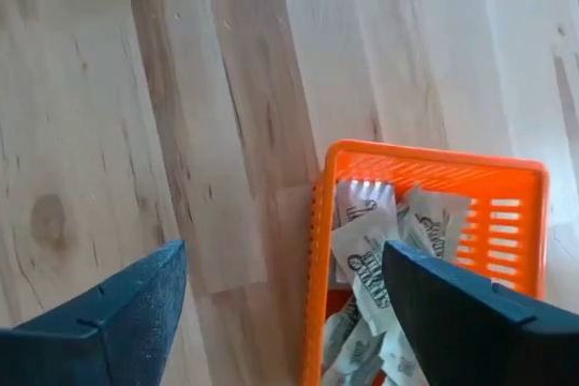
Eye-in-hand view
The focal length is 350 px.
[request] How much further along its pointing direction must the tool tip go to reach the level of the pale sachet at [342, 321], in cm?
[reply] 6.2 cm forward.
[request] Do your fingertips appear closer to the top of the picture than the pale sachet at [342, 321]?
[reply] Yes.
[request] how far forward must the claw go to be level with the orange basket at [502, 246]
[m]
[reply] The orange basket at [502, 246] is 0.069 m ahead.
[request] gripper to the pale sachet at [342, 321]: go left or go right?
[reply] It's right for the pale sachet at [342, 321].
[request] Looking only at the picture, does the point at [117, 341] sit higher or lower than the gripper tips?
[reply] In the picture, the point at [117, 341] appears lower than the gripper tips.
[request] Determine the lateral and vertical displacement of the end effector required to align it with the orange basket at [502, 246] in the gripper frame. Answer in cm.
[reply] Go 12.1 cm right and 3.5 cm down.
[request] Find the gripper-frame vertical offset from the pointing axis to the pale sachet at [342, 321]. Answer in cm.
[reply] You'd move 7.9 cm down.
